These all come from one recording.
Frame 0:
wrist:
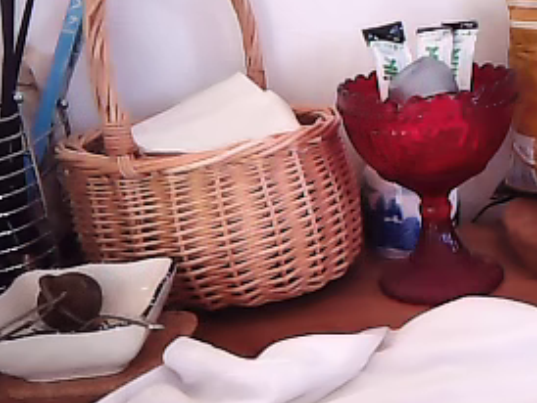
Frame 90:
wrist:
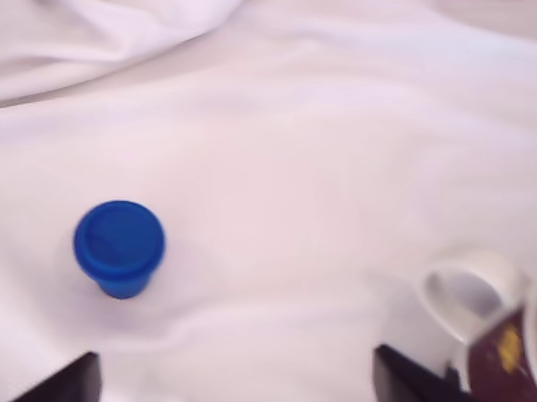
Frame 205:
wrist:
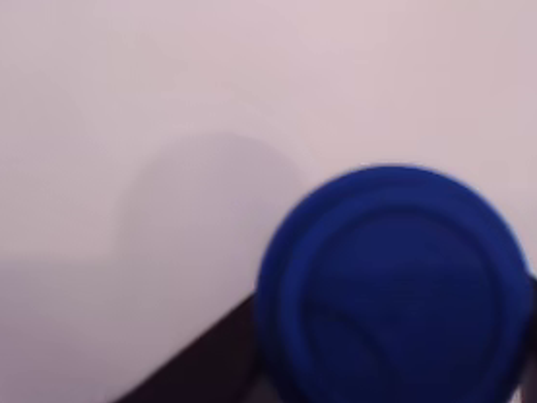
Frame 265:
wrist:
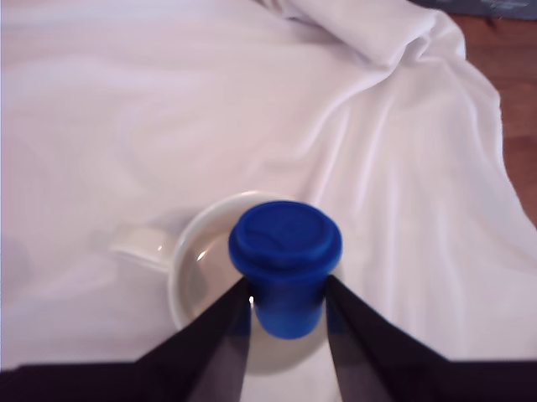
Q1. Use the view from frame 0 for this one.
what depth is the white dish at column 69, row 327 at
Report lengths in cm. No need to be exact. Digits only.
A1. 59

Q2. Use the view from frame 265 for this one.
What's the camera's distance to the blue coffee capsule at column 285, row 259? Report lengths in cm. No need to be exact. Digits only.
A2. 10

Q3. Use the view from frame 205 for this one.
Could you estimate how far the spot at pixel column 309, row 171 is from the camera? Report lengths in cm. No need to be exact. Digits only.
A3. 18

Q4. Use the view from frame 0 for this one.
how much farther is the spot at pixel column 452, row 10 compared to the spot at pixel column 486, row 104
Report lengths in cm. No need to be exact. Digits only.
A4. 13

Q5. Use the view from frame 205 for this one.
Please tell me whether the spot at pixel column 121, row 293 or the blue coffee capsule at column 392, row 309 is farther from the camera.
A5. spot at pixel column 121, row 293

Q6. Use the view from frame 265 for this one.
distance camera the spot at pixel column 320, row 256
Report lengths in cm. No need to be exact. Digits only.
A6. 11

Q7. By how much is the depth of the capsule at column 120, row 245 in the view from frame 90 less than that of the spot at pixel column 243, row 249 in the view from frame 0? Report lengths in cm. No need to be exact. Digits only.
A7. 38

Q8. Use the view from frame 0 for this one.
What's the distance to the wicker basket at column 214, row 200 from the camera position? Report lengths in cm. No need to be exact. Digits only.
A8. 64

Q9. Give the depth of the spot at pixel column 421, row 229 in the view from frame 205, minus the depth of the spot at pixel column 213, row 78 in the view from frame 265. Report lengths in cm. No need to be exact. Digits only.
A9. -18

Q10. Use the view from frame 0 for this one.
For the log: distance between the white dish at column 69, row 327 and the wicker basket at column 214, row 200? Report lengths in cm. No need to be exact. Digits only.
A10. 13

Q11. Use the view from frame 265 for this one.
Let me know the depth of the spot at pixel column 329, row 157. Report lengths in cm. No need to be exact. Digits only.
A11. 30

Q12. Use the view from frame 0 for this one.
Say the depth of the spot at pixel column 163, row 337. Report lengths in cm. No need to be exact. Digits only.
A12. 62

